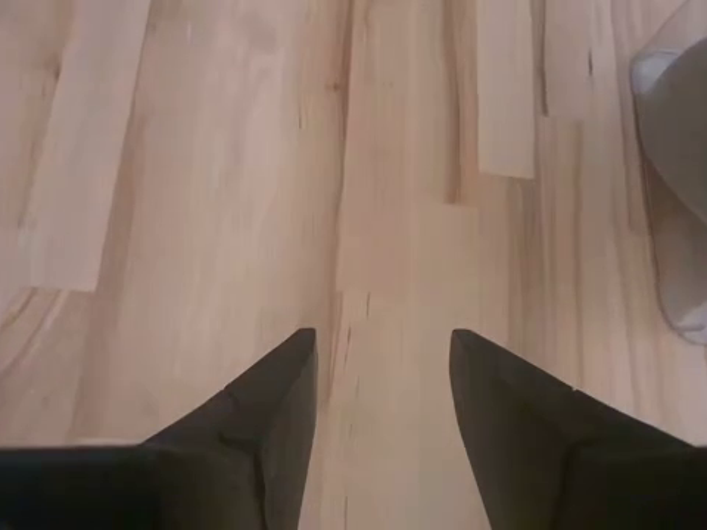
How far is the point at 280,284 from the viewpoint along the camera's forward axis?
291 millimetres

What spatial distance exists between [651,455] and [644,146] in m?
0.368

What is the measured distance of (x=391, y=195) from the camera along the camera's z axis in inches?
12.45

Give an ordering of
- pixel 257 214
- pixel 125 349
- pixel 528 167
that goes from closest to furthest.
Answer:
pixel 125 349 < pixel 257 214 < pixel 528 167

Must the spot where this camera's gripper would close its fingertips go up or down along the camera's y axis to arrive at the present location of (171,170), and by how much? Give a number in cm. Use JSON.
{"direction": "up", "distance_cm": 7.9}

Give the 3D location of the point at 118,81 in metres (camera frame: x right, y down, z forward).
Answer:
(-0.152, -0.118, 0.305)

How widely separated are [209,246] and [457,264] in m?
0.157

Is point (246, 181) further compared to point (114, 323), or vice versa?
point (246, 181)

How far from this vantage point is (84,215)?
0.923 ft

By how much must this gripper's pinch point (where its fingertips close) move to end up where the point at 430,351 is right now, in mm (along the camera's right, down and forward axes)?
(40, 34, 188)

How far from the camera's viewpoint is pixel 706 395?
32.0 centimetres

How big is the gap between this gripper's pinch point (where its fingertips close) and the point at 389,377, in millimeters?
187

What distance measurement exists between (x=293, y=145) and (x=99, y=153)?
120 mm

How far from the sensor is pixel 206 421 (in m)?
0.063

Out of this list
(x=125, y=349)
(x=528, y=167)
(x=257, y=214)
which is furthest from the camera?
(x=528, y=167)

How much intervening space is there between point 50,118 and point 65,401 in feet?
0.566

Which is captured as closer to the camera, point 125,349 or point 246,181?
point 125,349

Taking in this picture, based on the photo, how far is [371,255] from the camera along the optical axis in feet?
0.999

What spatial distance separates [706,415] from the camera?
317 millimetres

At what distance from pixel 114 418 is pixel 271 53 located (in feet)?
0.825

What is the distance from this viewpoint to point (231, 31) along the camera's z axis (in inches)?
12.84

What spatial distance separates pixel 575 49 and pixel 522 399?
0.377 m

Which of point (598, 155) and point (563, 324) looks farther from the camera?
point (598, 155)

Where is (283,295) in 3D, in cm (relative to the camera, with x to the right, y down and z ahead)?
(-4.2, 1.8, 29.0)

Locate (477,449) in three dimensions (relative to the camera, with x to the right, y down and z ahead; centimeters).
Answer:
(2.3, 3.5, 9.0)

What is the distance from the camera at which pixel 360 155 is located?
1.048 ft

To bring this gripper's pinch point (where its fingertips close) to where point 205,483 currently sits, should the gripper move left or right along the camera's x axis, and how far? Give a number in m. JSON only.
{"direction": "left", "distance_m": 0.020}
